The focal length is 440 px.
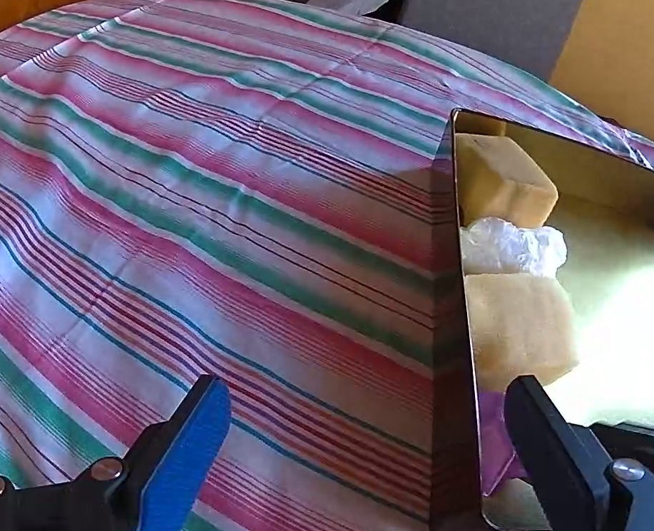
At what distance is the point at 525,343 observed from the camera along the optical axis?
0.624ft

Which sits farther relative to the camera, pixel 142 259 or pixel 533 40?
pixel 533 40

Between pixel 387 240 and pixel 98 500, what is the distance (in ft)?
0.765

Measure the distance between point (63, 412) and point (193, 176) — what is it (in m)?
0.181

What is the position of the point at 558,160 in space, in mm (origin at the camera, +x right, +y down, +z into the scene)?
(183, -85, 307)

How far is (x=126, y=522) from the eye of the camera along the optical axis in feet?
0.212

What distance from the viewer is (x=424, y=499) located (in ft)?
0.573

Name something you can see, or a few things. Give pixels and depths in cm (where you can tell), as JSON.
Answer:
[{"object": "packet", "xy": [496, 432]}, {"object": "tray", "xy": [453, 261], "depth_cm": 21.1}, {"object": "striped cloth", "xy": [164, 204], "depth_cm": 27.4}]

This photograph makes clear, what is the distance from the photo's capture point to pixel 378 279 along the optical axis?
0.840 ft

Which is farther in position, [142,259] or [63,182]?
[63,182]

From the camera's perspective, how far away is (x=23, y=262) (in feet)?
0.744

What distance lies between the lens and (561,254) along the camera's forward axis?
0.233 m

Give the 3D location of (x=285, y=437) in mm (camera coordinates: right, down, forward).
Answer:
(-20, 78, 189)

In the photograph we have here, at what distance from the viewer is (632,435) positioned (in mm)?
114

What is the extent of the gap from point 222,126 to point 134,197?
0.099 meters

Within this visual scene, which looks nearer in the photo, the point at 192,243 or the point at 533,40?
the point at 192,243

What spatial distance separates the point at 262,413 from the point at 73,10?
0.657 metres

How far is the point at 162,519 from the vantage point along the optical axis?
0.237 feet
